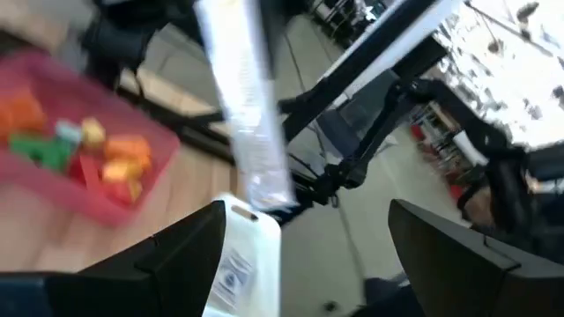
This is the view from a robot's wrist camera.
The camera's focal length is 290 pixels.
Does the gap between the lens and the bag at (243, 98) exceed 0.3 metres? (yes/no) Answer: no
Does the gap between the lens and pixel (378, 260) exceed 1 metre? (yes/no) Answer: yes
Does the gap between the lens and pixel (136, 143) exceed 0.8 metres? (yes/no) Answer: no
